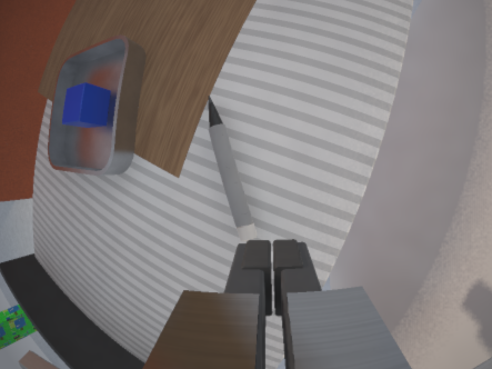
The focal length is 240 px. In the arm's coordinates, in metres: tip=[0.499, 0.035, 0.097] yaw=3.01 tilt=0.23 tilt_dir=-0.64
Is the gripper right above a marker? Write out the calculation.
Marker: pixel (230, 176)
Spot straight below the gripper: (295, 214)
Gap right in the picture ≈ -0.055 m
Gap up in the picture ≈ 0.035 m
Picture right, in the arm's axes = (cos(yaw), sin(yaw)) = (cos(3.01), sin(3.01)) = (-0.991, 0.131)
Picture up, in the arm's axes = (-sin(yaw), cos(yaw)) = (-0.131, -0.991)
Move = gap right × picture right + gap up × picture up = -0.055 × (-0.991, 0.131) + 0.035 × (-0.131, -0.991) = (0.050, -0.042) m
New position = tip + move = (0.499, 0.035) + (0.050, -0.042) = (0.549, -0.007) m
Distance to move = √(0.050² + (-0.042)²) = 0.065 m
Lined up (within 0.02 m)? 0.065 ≥ 0.02, so no
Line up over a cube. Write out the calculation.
Cube: pixel (86, 106)
Spot straight below the gripper: (295, 214)
Gap right in the picture ≈ -0.231 m
Gap up in the picture ≈ 0.117 m
Picture right, in the arm's axes = (cos(yaw), sin(yaw)) = (cos(3.01), sin(3.01)) = (-0.991, 0.131)
Picture up, in the arm's axes = (-sin(yaw), cos(yaw)) = (-0.131, -0.991)
Move = gap right × picture right + gap up × picture up = -0.231 × (-0.991, 0.131) + 0.117 × (-0.131, -0.991) = (0.214, -0.146) m
New position = tip + move = (0.499, 0.035) + (0.214, -0.146) = (0.713, -0.111) m
Distance to move = √(0.214² + (-0.146)²) = 0.259 m
Already lined up (within 0.02 m)? 0.259 ≥ 0.02, so no
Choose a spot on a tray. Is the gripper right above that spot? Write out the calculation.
Tray: pixel (98, 139)
Spot straight below the gripper: (295, 214)
Gap right in the picture ≈ -0.252 m
Gap up in the picture ≈ 0.082 m
Picture right, in the arm's axes = (cos(yaw), sin(yaw)) = (cos(3.01), sin(3.01)) = (-0.991, 0.131)
Picture up, in the arm's axes = (-sin(yaw), cos(yaw)) = (-0.131, -0.991)
Move = gap right × picture right + gap up × picture up = -0.252 × (-0.991, 0.131) + 0.082 × (-0.131, -0.991) = (0.239, -0.114) m
New position = tip + move = (0.499, 0.035) + (0.239, -0.114) = (0.738, -0.079) m
Distance to move = √(0.239² + (-0.114)²) = 0.265 m
Lined up (within 0.02 m)? 0.265 ≥ 0.02, so no
